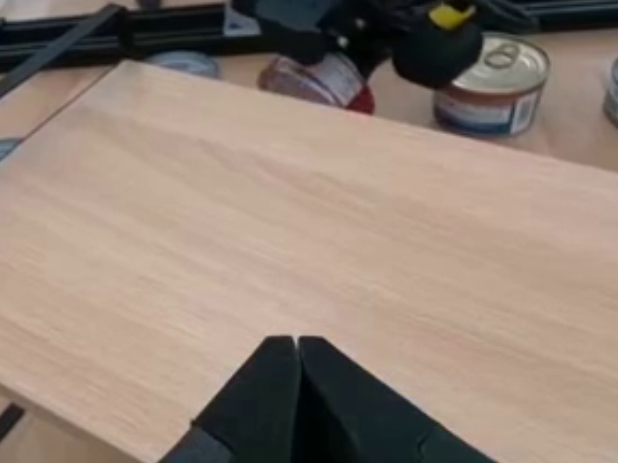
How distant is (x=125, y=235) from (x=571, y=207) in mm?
180

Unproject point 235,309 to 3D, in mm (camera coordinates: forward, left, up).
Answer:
(256, 28, -29)

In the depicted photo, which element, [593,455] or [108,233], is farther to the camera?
[108,233]

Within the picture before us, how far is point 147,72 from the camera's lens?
38.5 cm

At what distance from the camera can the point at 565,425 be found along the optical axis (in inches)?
8.65

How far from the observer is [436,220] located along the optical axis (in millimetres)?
287

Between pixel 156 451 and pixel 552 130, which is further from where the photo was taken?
pixel 552 130

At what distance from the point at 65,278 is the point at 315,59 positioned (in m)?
0.25

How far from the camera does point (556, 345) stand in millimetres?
241

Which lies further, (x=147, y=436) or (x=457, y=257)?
(x=457, y=257)

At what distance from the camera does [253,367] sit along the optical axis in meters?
0.09

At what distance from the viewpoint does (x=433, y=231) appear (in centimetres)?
28.3

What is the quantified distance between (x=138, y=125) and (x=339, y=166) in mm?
105

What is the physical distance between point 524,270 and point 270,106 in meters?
0.15

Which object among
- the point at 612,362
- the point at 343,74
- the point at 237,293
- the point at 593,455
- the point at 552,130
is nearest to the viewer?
the point at 593,455

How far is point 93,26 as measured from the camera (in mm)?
360

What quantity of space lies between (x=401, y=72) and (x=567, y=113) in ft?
0.58

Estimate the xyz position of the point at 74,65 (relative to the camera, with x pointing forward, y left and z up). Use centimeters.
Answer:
(68.0, 23.5, 16.6)

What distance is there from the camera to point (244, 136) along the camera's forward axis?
33.5 cm

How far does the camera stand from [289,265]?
0.27 m

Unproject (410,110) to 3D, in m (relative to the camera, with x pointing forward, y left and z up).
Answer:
(0.597, -0.081, 0.099)

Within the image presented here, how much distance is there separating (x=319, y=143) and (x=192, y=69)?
1.112ft

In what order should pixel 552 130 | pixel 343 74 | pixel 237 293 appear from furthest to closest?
1. pixel 552 130
2. pixel 343 74
3. pixel 237 293
